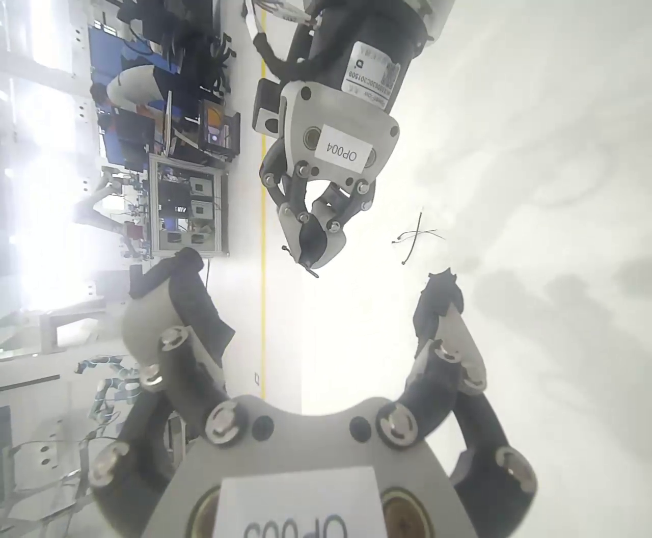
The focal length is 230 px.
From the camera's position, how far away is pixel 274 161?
148mm

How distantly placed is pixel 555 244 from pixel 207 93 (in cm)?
407.0

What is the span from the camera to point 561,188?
0.814ft

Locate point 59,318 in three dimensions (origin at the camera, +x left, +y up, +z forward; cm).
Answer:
(469.9, -94.1, 420.8)

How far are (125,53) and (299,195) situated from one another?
192.90 inches

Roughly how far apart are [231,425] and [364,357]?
18.00 inches

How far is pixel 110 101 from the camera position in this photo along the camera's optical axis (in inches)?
106.19

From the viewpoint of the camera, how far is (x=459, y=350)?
0.278 ft

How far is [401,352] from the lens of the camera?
40.4 cm

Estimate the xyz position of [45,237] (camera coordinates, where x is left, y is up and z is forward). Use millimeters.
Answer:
(4745, 524, 4022)

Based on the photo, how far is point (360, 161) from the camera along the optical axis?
14.7 centimetres

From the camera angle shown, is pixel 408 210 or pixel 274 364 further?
pixel 274 364

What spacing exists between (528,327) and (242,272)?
2931 millimetres

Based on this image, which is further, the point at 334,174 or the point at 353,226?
the point at 353,226

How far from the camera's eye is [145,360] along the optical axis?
0.081 m

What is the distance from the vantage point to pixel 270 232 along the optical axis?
231.3 cm

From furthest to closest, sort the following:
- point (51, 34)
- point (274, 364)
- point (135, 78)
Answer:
point (51, 34) → point (135, 78) → point (274, 364)

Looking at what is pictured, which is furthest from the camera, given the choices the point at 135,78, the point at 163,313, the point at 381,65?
the point at 135,78

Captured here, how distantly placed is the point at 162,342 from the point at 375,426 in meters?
0.074

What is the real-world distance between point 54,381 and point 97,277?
1.871 meters

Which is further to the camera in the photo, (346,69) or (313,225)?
(313,225)

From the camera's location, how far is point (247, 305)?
2839 millimetres

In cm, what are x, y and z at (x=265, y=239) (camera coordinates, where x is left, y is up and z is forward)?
(50.5, 29.6, 238.6)
